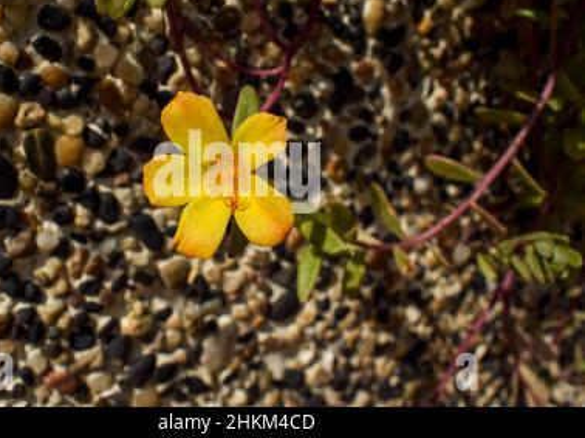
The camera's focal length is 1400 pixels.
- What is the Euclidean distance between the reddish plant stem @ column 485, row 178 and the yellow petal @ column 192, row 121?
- 9.0 cm
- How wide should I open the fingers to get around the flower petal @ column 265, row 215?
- 1.2 cm
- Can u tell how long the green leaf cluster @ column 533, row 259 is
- 2.3 cm
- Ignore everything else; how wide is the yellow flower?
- 3.0 cm
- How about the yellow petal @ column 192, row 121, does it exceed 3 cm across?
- No
